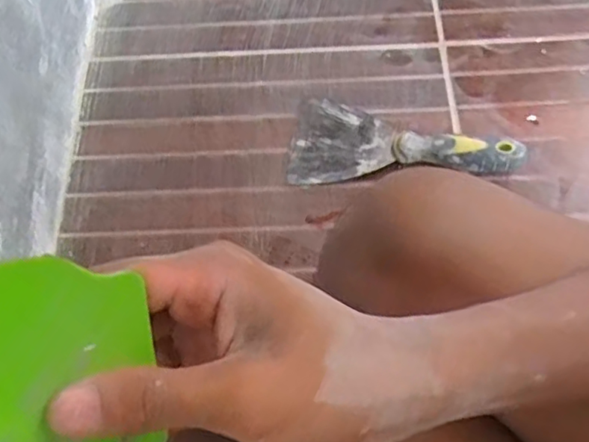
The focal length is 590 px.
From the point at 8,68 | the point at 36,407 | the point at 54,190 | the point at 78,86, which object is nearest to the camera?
the point at 36,407

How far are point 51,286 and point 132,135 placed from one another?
1.347 feet

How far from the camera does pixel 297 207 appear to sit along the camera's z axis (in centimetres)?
51.3

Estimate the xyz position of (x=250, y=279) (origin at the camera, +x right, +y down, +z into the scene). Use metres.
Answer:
(-0.015, 0.020, 0.200)

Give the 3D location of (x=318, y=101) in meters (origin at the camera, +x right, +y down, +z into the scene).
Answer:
(0.023, -0.115, 0.562)

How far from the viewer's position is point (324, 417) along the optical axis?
0.606 feet

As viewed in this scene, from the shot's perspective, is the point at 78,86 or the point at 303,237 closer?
the point at 303,237

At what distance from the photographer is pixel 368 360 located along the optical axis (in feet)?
0.642

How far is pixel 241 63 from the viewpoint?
59.3cm

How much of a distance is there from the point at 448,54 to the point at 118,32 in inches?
13.61

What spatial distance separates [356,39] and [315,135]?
0.134m

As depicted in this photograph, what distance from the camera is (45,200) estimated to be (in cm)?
49.2

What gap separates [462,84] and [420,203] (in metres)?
0.314

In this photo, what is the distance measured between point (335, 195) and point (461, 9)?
0.264m

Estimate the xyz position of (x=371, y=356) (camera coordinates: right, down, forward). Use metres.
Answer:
(0.026, 0.046, 0.197)

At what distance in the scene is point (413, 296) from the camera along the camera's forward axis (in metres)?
0.295

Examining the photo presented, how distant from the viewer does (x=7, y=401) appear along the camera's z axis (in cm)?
15.9

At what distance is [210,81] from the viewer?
58.8 centimetres

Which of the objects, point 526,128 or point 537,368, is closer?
point 537,368

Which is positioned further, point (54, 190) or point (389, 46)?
point (389, 46)

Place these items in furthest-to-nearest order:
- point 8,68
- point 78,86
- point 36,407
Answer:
point 78,86 → point 8,68 → point 36,407

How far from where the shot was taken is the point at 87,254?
1.636 feet

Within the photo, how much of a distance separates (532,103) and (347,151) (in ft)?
0.608
